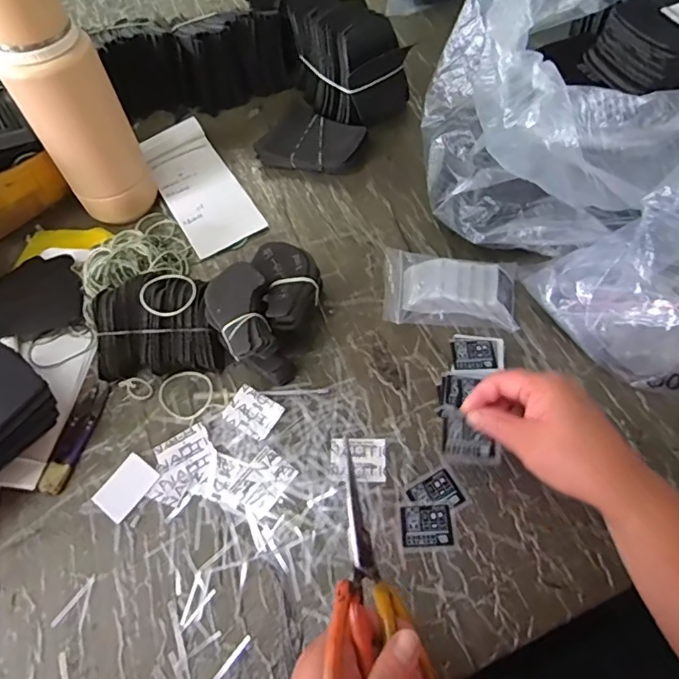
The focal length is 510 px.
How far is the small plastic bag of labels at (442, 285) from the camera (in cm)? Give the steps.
Edges: (385, 285), (513, 295)
Actual size ≈ 13.4 cm
Apparent size = √((513 - 385)² + (295 - 285)²) = 128 px
Depth = focal length × actual size / apparent size = 510 × 13.4 / 128 = 53.4 cm
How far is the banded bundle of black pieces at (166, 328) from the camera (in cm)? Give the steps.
Edges: (96, 353), (227, 353)
Actual size ≈ 12.9 cm
Apparent size = 227 - 96 = 131 px
Depth = focal length × actual size / apparent size = 510 × 12.9 / 131 = 50.2 cm
